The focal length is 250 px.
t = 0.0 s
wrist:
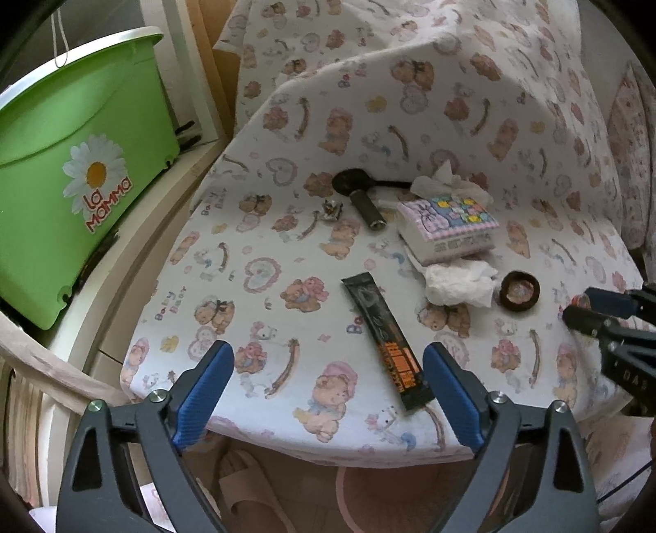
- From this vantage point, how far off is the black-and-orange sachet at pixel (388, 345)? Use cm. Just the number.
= 14.1
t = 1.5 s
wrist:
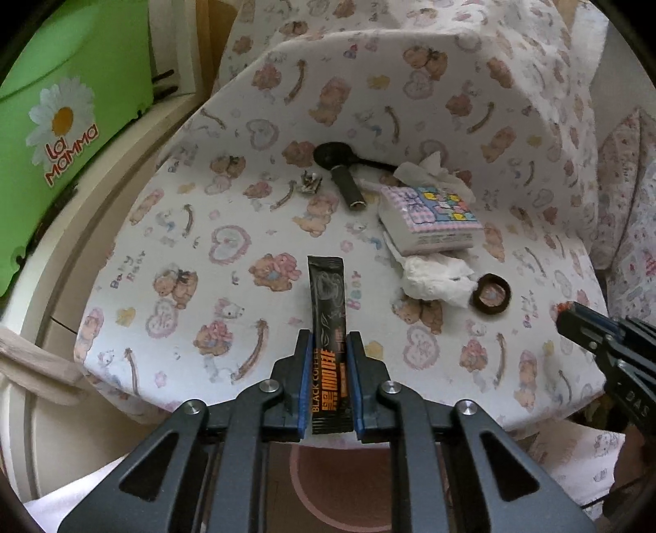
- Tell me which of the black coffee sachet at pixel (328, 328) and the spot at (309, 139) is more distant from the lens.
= spot at (309, 139)
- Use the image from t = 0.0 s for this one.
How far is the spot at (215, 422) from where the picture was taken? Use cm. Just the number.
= 13.0
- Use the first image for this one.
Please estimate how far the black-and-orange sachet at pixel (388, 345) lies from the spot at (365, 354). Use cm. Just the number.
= 1.6
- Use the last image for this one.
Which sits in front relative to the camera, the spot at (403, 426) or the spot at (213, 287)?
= spot at (403, 426)
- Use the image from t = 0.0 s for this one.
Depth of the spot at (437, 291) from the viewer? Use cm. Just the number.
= 15.0
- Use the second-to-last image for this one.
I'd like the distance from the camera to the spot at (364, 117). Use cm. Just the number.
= 19.5
